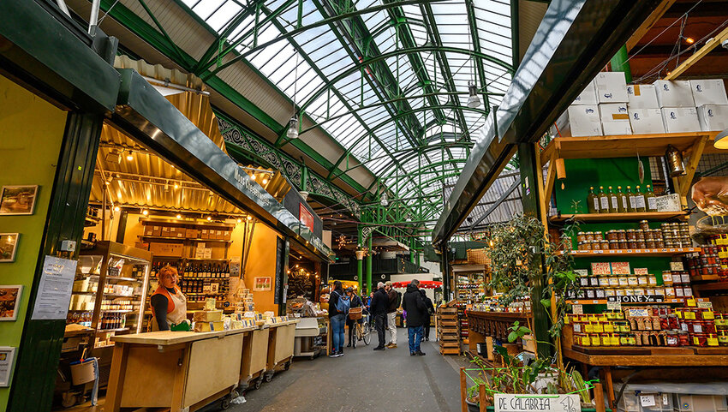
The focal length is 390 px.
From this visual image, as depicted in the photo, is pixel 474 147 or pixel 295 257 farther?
pixel 295 257

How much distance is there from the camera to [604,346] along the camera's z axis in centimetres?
361

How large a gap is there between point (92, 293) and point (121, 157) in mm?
2142

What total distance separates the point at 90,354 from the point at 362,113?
12982 millimetres

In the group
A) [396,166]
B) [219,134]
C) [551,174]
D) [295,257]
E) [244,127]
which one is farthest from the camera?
[396,166]

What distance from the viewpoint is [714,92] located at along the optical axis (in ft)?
16.2

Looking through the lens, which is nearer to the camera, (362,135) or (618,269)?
(618,269)

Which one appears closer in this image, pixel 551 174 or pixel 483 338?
pixel 551 174

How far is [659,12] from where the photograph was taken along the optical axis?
3883 mm

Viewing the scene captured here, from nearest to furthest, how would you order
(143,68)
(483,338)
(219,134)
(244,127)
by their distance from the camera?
(143,68) → (219,134) → (483,338) → (244,127)

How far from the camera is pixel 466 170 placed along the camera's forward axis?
677 cm

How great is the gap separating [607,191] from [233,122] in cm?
995

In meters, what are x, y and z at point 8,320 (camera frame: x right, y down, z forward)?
(-2.23, 0.72, 2.43)

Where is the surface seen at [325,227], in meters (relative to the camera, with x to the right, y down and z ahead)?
(-2.38, 1.34, 24.25)

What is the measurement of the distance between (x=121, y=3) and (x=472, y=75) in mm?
11824

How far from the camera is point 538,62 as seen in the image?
10.4ft

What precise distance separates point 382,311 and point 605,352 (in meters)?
6.97

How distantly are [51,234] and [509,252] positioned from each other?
3.50 m

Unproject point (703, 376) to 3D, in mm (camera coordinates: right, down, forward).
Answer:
(3208, 1610, 3666)

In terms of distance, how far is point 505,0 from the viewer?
9.95 meters

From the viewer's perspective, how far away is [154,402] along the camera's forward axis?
3.72 metres

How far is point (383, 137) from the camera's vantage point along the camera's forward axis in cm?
1916

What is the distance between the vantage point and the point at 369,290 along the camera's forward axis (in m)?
21.1
